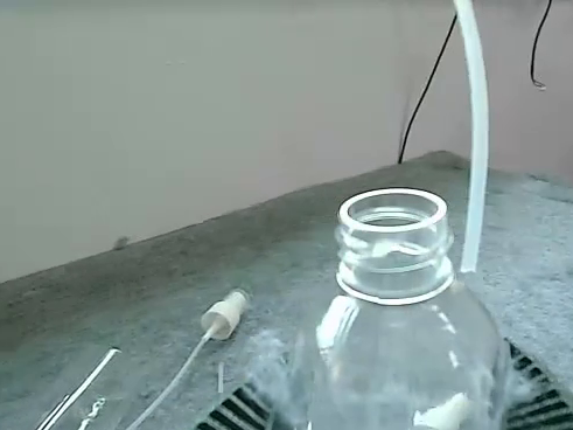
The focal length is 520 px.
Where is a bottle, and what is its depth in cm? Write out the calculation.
Pixel: (378, 333)
Endpoints: (303, 373), (506, 376)
Span in the image = sqrt((506 - 303)**2 + (376 - 373)**2) = 203 px
Physical span ~ 4.3 cm
Depth = focal length * physical span / span in the image = 520 * 4.3 / 203 = 11.0 cm
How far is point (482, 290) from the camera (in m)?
0.43
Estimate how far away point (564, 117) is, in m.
0.99
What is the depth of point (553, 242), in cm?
50.7
